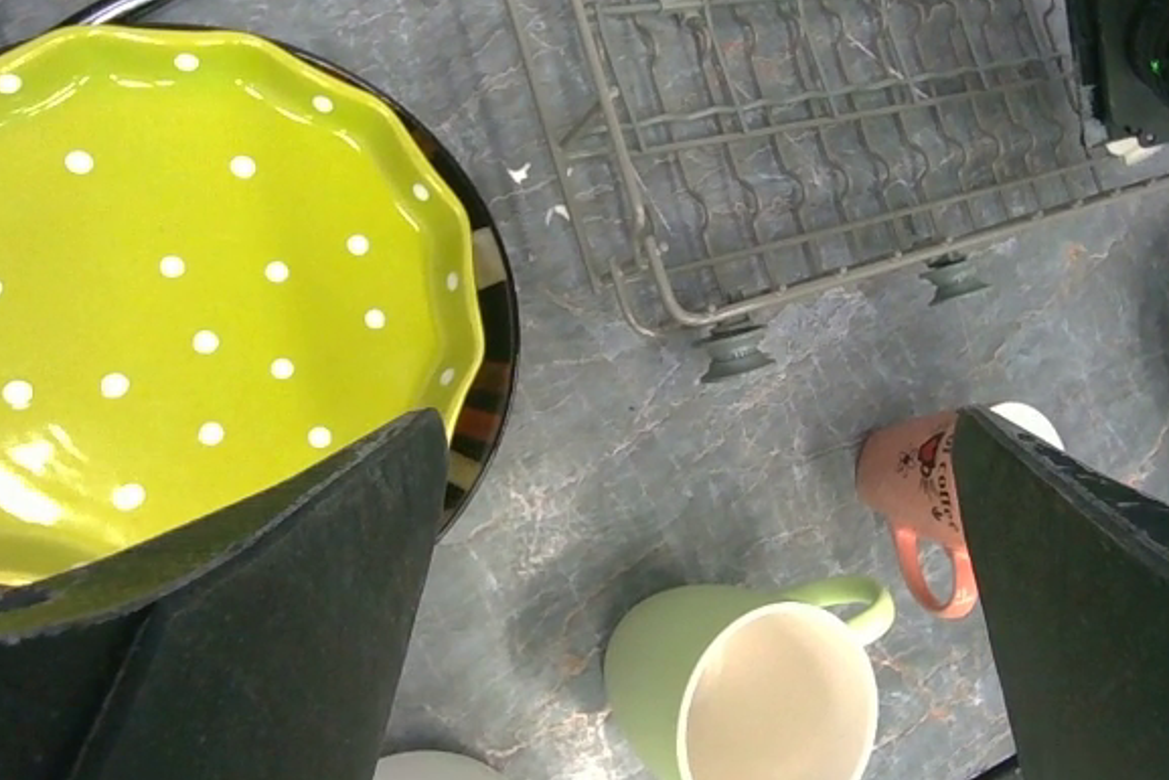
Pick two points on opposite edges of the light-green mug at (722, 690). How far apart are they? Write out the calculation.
Actual size ~ 10.6 cm
Endpoints: (606, 690), (876, 690)
Apparent size = 876 - 606 = 270 px
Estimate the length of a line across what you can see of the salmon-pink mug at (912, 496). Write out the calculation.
Actual size ~ 8.7 cm
Endpoints: (904, 423), (926, 608)
Apparent size = sqrt((926 - 904)**2 + (608 - 423)**2) = 186 px
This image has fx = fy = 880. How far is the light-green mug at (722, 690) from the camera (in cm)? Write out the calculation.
Distance from the camera = focal length * actual size / apparent size = 880 * 10.6 / 270 = 34.5 cm
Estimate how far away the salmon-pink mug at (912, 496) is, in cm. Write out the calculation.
Distance from the camera = focal length * actual size / apparent size = 880 * 8.7 / 186 = 41.2 cm
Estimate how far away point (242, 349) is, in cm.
30.8
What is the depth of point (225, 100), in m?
0.312
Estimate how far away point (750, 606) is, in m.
0.308
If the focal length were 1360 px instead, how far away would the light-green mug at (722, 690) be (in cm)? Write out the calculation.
Distance from the camera = focal length * actual size / apparent size = 1360 * 10.6 / 270 = 53.4 cm
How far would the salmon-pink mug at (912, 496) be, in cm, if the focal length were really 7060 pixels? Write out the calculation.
Distance from the camera = focal length * actual size / apparent size = 7060 * 8.7 / 186 = 330.2 cm
